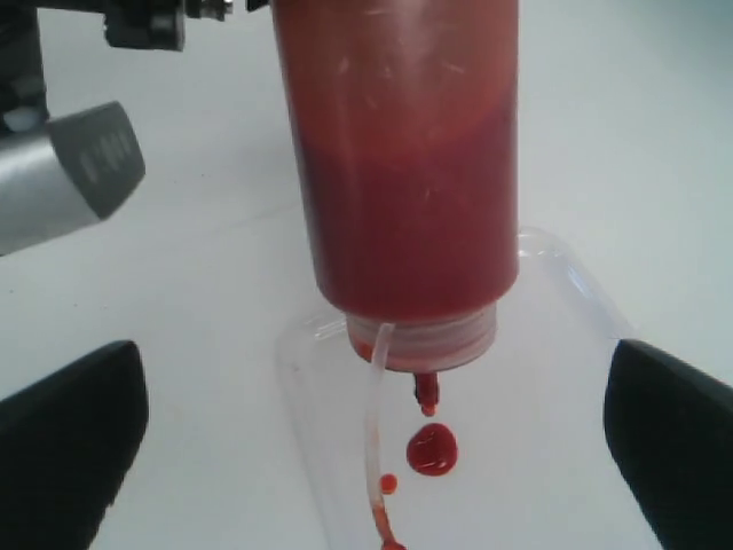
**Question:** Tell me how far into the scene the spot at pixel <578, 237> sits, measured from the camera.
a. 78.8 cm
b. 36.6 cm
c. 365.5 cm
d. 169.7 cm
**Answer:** b

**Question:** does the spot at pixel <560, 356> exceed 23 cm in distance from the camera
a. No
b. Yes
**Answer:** a

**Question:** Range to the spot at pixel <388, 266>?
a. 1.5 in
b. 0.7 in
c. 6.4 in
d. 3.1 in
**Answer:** c

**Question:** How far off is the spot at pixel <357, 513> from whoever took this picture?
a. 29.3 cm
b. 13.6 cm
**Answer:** a

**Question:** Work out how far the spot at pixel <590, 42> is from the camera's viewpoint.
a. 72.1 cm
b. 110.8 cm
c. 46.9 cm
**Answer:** c

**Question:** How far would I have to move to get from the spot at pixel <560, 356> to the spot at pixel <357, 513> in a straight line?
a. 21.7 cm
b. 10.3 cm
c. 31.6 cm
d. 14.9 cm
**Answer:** a

